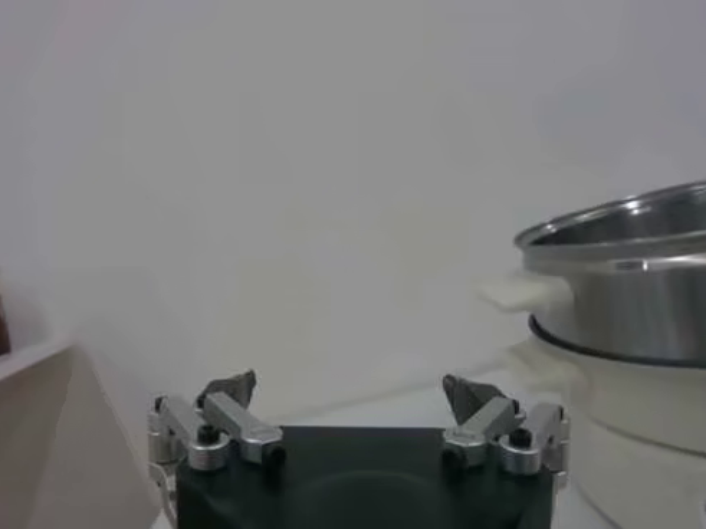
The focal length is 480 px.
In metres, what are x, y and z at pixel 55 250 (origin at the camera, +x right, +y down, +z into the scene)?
(-0.441, -0.020, 0.678)

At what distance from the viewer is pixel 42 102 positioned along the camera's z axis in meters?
0.65

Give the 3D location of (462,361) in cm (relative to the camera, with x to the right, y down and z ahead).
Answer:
(15.9, 14.2, 69.9)

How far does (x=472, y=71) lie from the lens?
65.8 centimetres

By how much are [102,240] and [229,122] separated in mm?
253

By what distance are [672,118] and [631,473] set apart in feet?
1.84

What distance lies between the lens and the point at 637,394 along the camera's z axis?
0.29m

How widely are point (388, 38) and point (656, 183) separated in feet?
1.39

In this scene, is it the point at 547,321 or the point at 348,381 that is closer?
the point at 547,321

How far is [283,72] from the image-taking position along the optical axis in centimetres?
65.3

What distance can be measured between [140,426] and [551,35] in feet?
2.69

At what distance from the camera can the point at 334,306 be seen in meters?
0.69

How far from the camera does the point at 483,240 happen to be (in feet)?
2.24

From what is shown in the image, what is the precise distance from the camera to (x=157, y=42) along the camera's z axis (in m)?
0.65

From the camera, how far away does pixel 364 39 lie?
0.65 metres

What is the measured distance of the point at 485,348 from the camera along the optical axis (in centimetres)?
69.8

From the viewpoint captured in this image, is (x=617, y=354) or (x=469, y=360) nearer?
(x=617, y=354)

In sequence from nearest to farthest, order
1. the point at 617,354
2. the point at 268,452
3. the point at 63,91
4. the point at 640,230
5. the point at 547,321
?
the point at 268,452 < the point at 617,354 < the point at 547,321 < the point at 640,230 < the point at 63,91

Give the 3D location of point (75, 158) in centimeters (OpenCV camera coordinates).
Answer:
(-40.0, -15.2, 66.3)

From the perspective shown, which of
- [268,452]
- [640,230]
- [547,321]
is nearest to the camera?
[268,452]

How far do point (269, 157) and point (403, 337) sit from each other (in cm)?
32.0

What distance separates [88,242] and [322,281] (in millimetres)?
349

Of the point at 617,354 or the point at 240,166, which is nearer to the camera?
the point at 617,354
